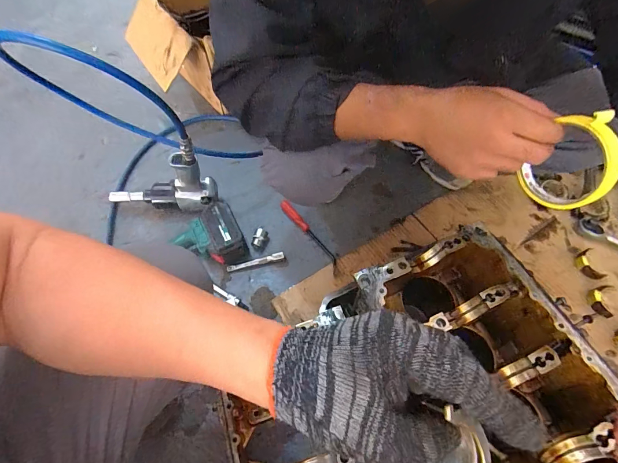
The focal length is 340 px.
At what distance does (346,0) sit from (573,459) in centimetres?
58.4

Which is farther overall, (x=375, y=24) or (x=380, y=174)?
(x=380, y=174)

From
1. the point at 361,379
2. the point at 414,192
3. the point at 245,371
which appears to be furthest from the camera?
the point at 414,192

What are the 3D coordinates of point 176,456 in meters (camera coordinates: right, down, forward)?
(-0.221, 0.376, 0.569)

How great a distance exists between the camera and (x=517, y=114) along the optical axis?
0.320 m

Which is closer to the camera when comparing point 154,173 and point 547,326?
point 547,326

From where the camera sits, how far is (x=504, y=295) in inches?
18.70

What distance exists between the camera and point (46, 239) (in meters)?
0.255

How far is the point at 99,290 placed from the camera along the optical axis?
0.785 feet

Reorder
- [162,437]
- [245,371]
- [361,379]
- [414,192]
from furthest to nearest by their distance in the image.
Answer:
1. [414,192]
2. [162,437]
3. [245,371]
4. [361,379]

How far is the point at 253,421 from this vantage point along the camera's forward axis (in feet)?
1.652

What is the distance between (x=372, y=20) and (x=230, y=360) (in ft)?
1.351

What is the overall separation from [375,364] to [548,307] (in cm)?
40.5

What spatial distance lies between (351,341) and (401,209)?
66.5 centimetres

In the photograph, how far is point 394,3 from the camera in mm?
393

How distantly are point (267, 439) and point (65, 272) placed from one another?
0.493 meters

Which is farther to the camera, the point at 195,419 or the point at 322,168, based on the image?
the point at 195,419

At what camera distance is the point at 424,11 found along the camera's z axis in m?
0.417

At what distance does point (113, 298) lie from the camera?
9.38 inches

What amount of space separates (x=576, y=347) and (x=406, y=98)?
15.22 inches

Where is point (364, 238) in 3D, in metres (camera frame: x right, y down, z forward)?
(0.128, 0.015, 0.776)

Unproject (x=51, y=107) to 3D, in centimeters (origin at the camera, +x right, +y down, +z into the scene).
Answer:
(-67.8, -32.6, 89.6)

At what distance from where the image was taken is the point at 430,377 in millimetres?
182
